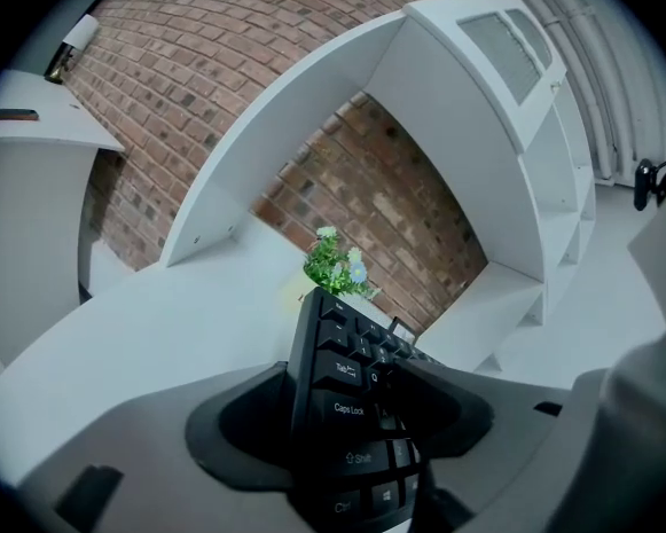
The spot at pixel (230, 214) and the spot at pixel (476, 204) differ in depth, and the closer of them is the spot at pixel (230, 214).
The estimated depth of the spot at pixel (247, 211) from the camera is 380 millimetres.
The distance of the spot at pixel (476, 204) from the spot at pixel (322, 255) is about 448 millimetres.
